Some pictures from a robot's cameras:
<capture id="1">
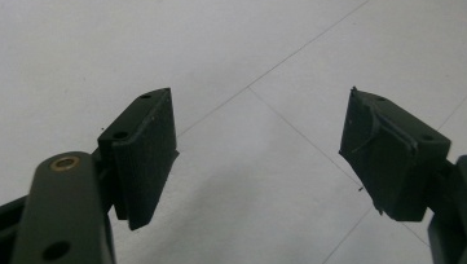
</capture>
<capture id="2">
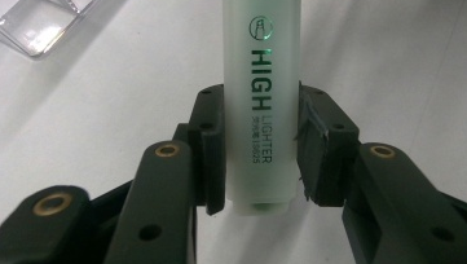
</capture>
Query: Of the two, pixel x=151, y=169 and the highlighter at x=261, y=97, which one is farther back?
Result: highlighter at x=261, y=97
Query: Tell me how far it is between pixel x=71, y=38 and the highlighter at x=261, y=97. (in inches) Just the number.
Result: 6.5
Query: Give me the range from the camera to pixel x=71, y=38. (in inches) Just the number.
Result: 7.5
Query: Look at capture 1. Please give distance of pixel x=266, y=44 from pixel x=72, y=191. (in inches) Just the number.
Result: 5.9
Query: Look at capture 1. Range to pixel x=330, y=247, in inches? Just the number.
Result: 4.8
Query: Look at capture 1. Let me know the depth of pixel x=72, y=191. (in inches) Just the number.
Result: 2.6
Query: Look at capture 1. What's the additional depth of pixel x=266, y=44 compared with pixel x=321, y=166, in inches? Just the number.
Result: 1.7
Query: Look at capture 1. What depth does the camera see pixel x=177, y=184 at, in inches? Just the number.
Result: 5.4
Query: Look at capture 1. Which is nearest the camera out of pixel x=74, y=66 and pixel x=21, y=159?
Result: pixel x=21, y=159
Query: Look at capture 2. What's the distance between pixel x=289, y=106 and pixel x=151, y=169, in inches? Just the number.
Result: 1.8
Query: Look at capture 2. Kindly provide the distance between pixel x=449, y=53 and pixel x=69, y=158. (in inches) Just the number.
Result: 8.4
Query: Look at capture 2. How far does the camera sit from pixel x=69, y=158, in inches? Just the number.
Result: 6.1
